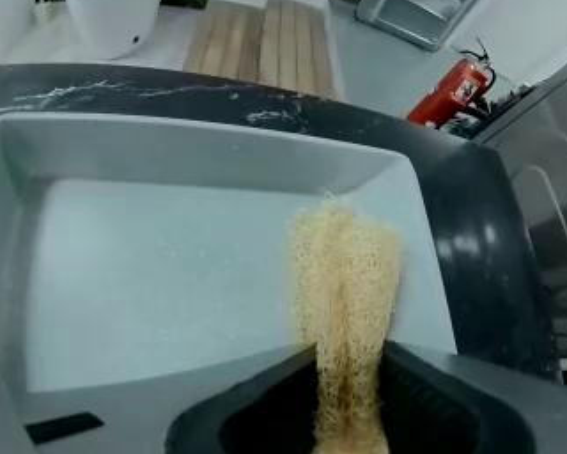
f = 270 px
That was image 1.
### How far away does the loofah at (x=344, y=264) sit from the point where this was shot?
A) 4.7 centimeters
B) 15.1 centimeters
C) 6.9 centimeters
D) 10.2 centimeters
D) 10.2 centimeters

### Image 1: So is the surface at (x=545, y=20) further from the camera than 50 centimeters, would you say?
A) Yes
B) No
A) Yes

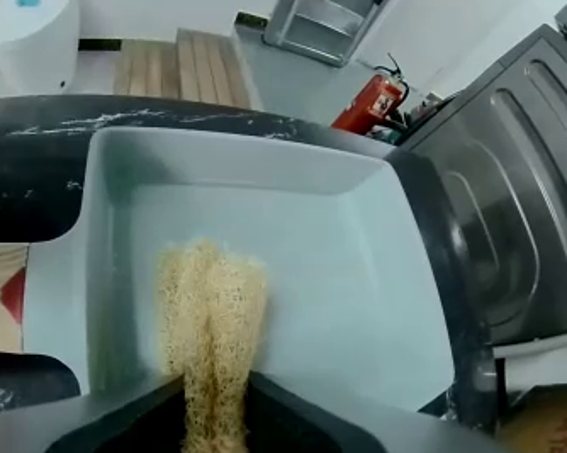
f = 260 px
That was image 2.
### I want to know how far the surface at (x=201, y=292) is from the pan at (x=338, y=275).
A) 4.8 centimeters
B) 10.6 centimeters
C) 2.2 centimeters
B) 10.6 centimeters

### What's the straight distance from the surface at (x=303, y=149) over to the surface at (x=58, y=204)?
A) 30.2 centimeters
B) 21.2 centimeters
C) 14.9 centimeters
C) 14.9 centimeters

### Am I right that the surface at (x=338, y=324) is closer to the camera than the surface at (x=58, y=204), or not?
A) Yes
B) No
B) No

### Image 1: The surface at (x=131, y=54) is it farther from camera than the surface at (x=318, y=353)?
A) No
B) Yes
B) Yes

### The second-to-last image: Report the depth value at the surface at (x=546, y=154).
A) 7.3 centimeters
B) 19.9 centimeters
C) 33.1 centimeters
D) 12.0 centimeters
C) 33.1 centimeters

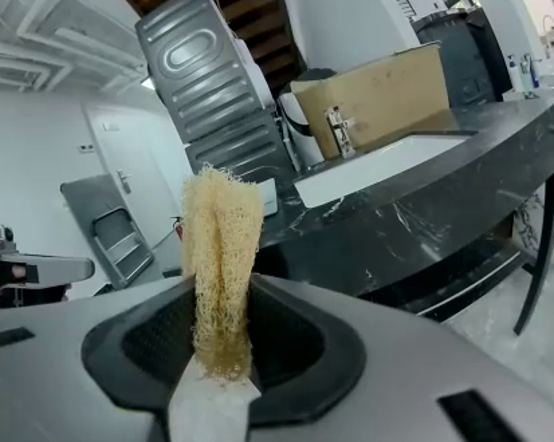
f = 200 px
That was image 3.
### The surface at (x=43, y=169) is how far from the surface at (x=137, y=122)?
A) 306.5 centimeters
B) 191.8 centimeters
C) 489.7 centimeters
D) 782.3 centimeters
B) 191.8 centimeters

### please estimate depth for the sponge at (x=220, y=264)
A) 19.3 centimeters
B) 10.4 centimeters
B) 10.4 centimeters

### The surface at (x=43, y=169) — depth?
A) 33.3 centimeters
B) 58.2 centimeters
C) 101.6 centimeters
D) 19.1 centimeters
C) 101.6 centimeters

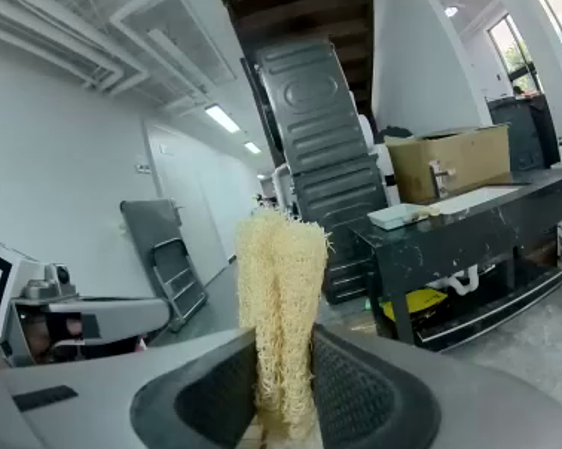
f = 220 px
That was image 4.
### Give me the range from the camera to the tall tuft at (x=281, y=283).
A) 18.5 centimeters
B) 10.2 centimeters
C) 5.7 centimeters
B) 10.2 centimeters

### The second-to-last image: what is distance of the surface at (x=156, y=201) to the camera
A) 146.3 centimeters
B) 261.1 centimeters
B) 261.1 centimeters

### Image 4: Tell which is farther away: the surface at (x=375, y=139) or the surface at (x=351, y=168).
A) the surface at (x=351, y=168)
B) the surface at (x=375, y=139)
B) the surface at (x=375, y=139)

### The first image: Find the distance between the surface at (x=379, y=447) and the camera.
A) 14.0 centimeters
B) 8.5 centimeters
B) 8.5 centimeters

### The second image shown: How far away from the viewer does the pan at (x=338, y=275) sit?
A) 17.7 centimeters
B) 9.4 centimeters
A) 17.7 centimeters

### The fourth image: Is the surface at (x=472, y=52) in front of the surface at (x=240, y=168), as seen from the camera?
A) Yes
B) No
A) Yes

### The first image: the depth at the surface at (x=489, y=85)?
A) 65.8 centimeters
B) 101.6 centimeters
A) 65.8 centimeters

